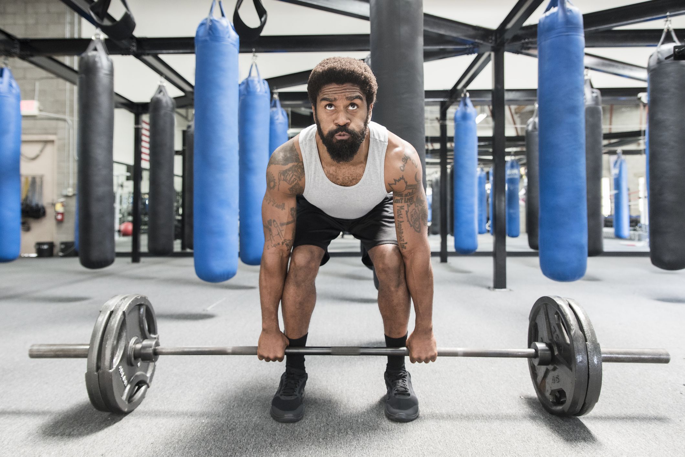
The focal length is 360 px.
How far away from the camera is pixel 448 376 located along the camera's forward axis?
1.50 m

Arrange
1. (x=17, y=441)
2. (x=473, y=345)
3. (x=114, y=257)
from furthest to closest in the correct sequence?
(x=114, y=257) → (x=473, y=345) → (x=17, y=441)

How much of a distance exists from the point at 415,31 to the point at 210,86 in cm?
109

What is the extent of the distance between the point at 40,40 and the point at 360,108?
3371 millimetres

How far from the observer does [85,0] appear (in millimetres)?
2328

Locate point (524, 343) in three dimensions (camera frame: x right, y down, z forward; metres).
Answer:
(0.95, 0.60, 1.87)

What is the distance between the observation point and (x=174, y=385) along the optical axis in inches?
56.2

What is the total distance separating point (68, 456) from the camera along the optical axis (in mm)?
986

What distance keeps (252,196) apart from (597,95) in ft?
9.63

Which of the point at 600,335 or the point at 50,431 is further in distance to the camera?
the point at 600,335

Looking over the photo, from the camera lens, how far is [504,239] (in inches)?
126

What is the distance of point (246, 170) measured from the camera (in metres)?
2.54

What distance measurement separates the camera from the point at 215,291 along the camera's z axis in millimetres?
3254

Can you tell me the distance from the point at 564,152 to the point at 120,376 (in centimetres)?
215

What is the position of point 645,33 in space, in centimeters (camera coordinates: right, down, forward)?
(252, -162, 297)

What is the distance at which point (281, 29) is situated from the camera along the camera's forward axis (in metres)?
3.19

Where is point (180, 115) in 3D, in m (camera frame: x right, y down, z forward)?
(-4.78, -3.35, 10.59)

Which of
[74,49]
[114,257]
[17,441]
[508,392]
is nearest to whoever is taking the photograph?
[17,441]

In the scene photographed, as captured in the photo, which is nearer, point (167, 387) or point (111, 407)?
point (111, 407)

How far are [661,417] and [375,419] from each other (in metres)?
0.94

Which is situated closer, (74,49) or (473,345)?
(473,345)

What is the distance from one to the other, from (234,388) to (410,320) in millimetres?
1373

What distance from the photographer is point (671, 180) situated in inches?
83.4
